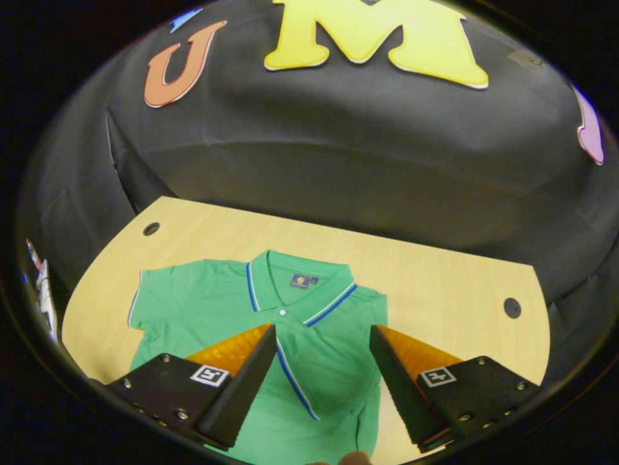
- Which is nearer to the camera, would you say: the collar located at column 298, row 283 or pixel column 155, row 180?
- The collar located at column 298, row 283
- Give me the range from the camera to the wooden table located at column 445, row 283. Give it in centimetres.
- 29.8 cm
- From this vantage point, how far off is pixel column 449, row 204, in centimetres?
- 30.2 cm
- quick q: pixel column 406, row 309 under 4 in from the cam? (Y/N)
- N
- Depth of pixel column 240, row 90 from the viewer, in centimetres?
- 27.5 cm
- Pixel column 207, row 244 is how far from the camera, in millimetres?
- 394 mm
